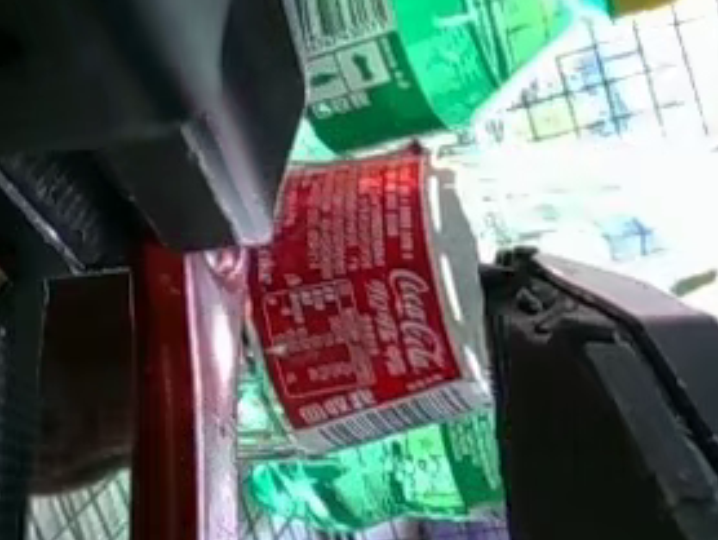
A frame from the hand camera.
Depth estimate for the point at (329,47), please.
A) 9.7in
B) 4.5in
A
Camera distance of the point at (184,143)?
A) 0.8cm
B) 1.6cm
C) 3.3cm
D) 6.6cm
D
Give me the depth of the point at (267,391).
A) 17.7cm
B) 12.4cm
A
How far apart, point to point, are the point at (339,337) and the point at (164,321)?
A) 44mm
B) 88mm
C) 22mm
B
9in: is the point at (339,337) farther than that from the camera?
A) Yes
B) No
B
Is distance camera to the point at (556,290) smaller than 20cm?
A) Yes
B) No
A
